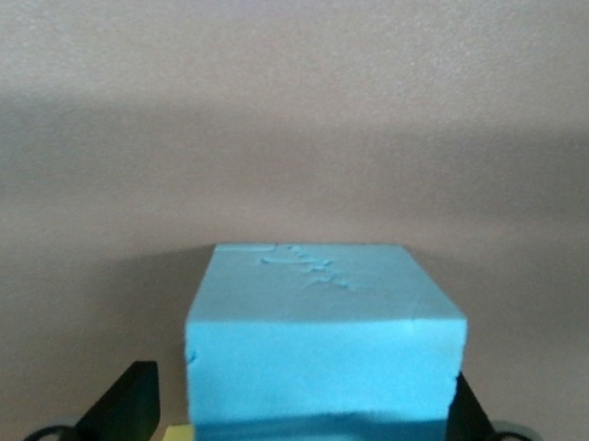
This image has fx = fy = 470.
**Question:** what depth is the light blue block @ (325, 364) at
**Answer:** About 105 millimeters.

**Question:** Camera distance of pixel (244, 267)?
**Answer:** It's roughly 132 millimeters from the lens.

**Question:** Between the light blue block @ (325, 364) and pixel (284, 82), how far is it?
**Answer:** Roughly 83 millimeters.

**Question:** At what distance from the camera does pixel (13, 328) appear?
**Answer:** 157 millimeters, roughly.

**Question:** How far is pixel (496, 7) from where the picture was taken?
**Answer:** About 137 millimeters from the camera.

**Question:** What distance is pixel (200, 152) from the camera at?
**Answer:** The camera is 145 millimeters from pixel (200, 152).

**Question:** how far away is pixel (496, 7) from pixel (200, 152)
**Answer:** About 101 millimeters, straight-line.

